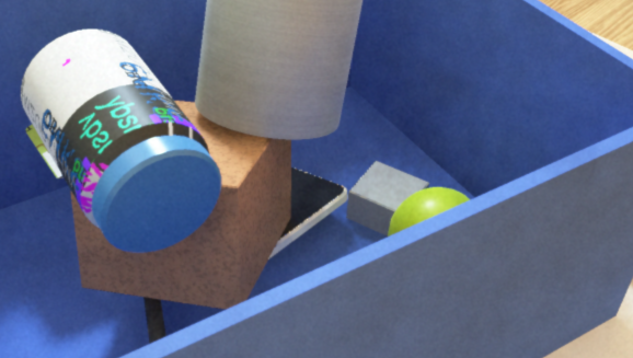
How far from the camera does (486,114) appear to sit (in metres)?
0.579

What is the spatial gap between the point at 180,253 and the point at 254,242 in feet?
0.145

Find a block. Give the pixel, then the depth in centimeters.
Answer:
(380, 196), 58.0 centimeters

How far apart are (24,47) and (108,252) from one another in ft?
0.522

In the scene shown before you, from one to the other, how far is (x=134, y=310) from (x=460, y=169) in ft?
0.856

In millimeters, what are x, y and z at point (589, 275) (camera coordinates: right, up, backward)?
(156, -55, -485)

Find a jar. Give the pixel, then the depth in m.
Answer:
[119, 141], 0.377 m

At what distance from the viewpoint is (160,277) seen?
18.07 inches

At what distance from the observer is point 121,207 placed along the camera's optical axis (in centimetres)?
37.7

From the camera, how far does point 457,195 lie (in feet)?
1.756

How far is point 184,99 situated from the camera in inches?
24.69

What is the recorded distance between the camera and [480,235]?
0.385 metres

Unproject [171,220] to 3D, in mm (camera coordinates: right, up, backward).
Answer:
(-70, -20, -401)

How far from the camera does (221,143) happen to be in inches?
18.69

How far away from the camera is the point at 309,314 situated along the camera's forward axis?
1.128 feet

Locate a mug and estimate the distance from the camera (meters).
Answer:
[279, 27], 0.450 meters
